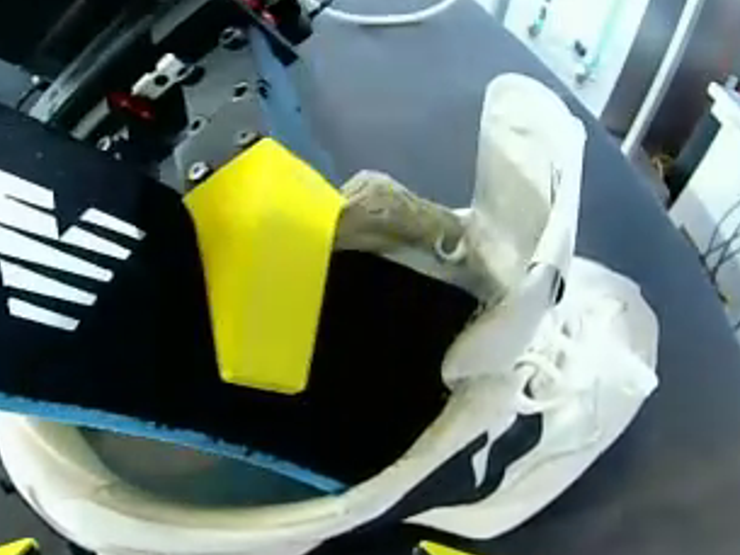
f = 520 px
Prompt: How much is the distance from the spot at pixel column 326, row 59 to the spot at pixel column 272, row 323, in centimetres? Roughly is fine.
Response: Roughly 41 centimetres.

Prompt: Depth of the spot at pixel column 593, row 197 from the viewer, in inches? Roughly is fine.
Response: Somewhere near 15 inches.

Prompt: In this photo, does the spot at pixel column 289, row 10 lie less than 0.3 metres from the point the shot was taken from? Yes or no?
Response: yes

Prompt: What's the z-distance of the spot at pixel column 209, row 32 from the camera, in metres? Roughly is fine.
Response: Roughly 0.11 metres from the viewpoint.

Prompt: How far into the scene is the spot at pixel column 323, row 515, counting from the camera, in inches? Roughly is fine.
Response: About 5 inches from the camera.

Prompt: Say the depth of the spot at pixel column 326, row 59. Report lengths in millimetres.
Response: The camera is 443 millimetres from the spot at pixel column 326, row 59.

